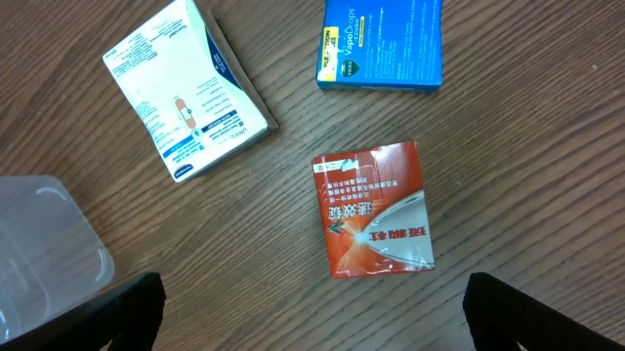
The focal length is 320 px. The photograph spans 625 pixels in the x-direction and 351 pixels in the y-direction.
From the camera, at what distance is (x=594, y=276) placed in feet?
0.723

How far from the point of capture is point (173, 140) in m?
0.222

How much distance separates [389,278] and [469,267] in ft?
0.194

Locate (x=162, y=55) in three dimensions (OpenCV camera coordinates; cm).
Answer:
(-10.3, -8.4, 22.1)

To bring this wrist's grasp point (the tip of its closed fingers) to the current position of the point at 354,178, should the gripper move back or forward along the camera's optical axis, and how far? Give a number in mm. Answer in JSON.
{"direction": "forward", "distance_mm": 119}

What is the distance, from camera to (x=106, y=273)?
0.270m

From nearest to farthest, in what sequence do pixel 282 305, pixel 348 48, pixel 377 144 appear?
pixel 348 48 → pixel 377 144 → pixel 282 305

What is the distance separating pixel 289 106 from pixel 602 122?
0.217 metres

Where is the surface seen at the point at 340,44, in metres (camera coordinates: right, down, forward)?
(0.020, -0.085, 0.208)

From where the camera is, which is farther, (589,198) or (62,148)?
(62,148)

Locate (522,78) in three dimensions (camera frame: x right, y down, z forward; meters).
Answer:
(0.149, -0.067, 0.219)

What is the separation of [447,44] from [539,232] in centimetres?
15.0

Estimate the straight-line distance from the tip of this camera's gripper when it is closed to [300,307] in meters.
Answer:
0.179

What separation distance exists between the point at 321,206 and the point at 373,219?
3.6cm

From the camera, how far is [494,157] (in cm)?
22.6

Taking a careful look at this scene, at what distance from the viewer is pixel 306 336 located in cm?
25.8

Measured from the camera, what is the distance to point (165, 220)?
0.892ft

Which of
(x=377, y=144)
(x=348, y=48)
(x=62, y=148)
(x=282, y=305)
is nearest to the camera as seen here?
(x=348, y=48)

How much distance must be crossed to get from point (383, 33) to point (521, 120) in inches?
4.58

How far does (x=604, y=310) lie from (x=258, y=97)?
29.0 cm

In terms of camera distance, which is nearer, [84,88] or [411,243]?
[411,243]

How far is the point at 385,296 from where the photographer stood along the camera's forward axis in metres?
0.246

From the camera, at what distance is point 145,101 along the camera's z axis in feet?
0.731

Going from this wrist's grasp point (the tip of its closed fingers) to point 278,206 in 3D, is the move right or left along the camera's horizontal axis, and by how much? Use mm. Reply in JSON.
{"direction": "left", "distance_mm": 25}

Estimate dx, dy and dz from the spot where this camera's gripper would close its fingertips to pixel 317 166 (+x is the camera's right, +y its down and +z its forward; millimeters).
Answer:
(6, -40, 122)

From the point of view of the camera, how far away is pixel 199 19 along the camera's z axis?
8.46 inches
